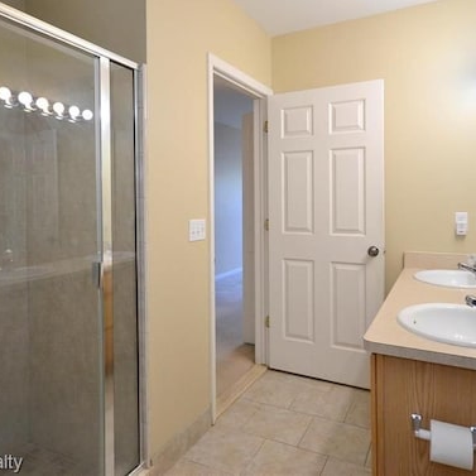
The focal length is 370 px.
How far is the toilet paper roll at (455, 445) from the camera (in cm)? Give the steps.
Edge pixels: (431, 420), (471, 470)
True size ≈ 18.6 cm
Size in the image = √((471 - 431)² + (470 - 420)²) = 64 px
Distance = focal length × true size / size in the image = 370 × 18.6 / 64 = 107.5 cm
